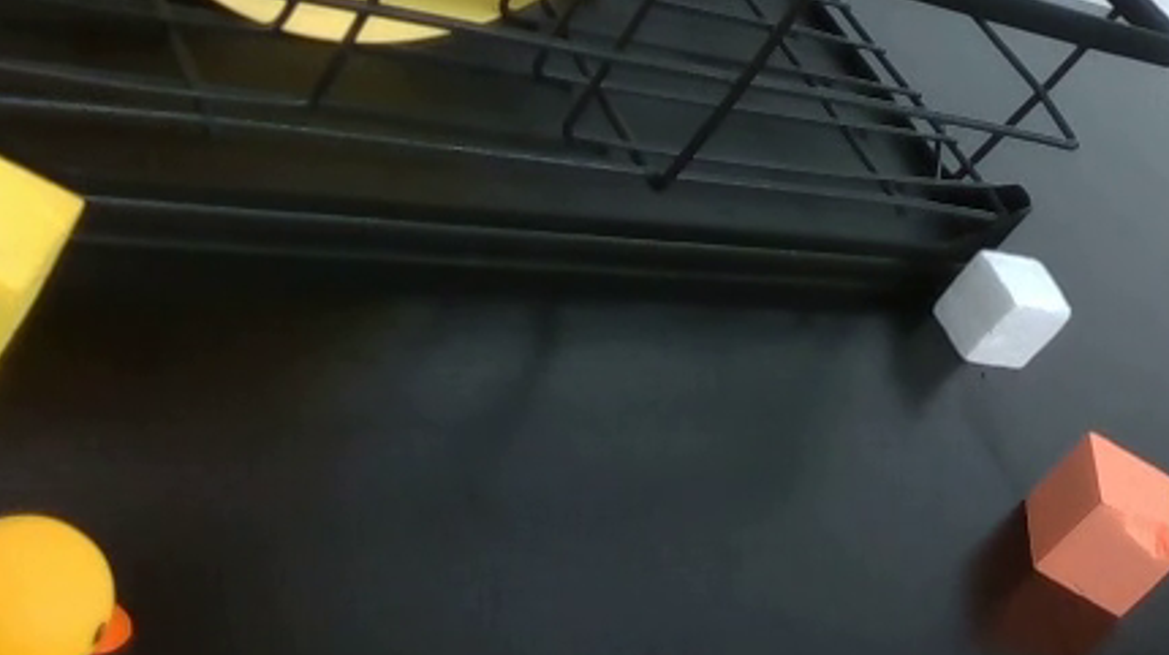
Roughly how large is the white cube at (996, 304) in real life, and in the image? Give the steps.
Physical size ≈ 4.2 cm
Opposite edges: (963, 271), (1039, 347)
Size in pixels = √((1039 − 963)² + (347 − 271)²) = 107 px
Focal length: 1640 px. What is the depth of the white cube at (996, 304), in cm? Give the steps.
Distance from the camera = focal length × physical size ÷ size in pixels = 1640 × 4.2 ÷ 107 = 64.4 cm
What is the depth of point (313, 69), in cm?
48.9
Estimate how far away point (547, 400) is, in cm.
45.7
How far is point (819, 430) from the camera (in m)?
0.524
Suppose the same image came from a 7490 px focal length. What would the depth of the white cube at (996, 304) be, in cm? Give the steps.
Distance from the camera = focal length × physical size ÷ size in pixels = 7490 × 4.2 ÷ 107 = 294.0 cm
